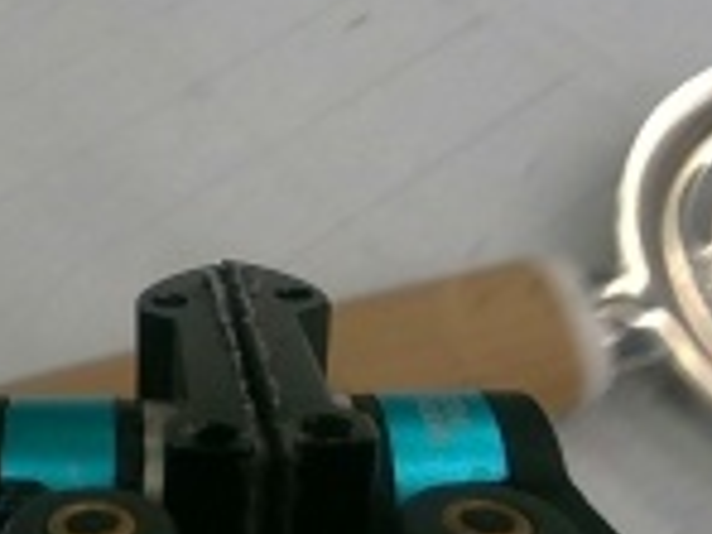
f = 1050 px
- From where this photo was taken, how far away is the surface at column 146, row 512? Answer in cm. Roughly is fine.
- I'd estimate 7 centimeters.
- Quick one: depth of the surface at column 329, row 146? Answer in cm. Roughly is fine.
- About 18 centimeters from the camera.
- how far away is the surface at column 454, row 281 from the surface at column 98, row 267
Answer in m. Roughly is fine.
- Approximately 0.05 meters.
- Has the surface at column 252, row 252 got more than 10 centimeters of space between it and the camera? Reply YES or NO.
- YES
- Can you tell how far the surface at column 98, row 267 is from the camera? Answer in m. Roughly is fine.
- It's 0.16 meters away.
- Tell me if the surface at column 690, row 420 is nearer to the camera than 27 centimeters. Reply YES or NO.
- YES
